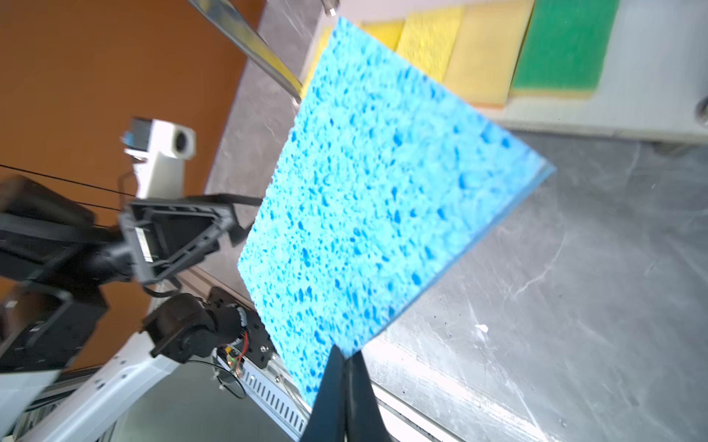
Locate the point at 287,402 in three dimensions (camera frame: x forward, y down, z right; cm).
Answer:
(40.7, 29.0, -9.4)

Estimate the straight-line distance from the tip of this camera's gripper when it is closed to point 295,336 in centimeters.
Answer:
2.1

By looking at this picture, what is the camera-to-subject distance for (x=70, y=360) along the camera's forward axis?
0.25 meters

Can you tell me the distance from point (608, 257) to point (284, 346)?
0.35 meters

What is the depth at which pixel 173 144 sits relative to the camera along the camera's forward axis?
9.86 inches

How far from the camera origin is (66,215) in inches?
8.80

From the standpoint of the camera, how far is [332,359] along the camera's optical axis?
0.08m

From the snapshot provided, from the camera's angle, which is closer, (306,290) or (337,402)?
(337,402)

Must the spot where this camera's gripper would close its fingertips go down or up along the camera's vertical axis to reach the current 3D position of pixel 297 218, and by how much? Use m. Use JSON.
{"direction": "up", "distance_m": 0.049}

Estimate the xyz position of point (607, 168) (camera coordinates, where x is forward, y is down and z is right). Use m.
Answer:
(0.279, -0.048, 0.295)

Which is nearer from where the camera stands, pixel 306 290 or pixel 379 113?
pixel 379 113

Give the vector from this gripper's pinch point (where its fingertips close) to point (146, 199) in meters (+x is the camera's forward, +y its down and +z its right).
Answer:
(0.110, -0.062, -0.163)

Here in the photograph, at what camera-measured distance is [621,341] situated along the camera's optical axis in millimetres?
250

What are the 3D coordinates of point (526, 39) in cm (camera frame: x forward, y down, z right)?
(26.4, -17.4, 19.3)

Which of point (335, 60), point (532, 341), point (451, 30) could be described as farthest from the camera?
point (451, 30)

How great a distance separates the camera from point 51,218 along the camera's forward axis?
0.706 feet

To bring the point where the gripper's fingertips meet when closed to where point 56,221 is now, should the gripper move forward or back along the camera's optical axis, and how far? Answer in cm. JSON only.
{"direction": "forward", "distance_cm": 12.5}

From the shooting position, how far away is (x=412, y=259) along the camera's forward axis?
0.07 meters

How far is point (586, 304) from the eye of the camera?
267mm

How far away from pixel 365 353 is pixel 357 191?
0.35 m

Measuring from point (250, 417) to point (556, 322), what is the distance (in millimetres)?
485

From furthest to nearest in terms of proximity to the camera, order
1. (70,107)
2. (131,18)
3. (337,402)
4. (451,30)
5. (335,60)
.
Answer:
(131,18) > (70,107) > (451,30) > (335,60) > (337,402)

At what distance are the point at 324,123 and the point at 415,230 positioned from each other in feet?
0.18

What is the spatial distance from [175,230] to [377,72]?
215 mm

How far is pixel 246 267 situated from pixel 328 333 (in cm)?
7.7

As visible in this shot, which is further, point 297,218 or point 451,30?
point 451,30

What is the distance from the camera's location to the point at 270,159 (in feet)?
1.78
